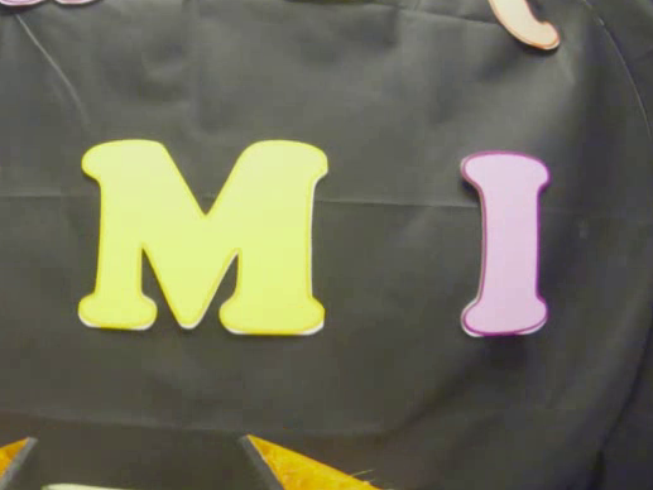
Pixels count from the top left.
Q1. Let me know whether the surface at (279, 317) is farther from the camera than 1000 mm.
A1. no

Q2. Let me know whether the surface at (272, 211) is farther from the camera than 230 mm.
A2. yes

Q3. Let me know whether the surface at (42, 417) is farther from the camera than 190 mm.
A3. yes

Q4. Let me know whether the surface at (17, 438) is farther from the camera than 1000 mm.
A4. no

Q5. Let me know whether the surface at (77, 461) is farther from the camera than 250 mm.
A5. yes

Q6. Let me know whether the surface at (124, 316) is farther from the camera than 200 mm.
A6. yes

